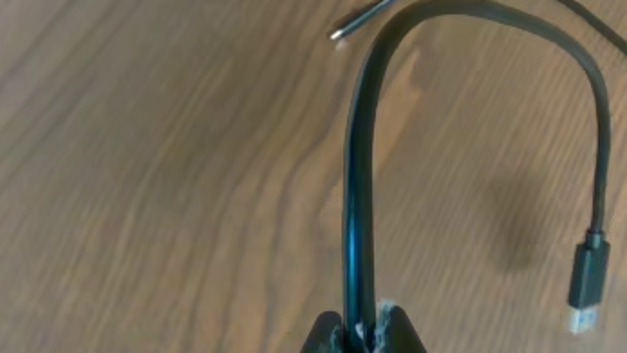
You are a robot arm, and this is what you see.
Prompt: Let me know whether pixel (580, 93) is farther from the camera than 100 millimetres.
(a) Yes
(b) No
Response: (a) Yes

Prompt: Find the distance between pixel (521, 174) and the camera.
(a) 306 millimetres
(b) 509 millimetres
Response: (a) 306 millimetres

Prompt: distance from camera to pixel (427, 198)?
(a) 315 millimetres
(b) 159 millimetres
Response: (a) 315 millimetres

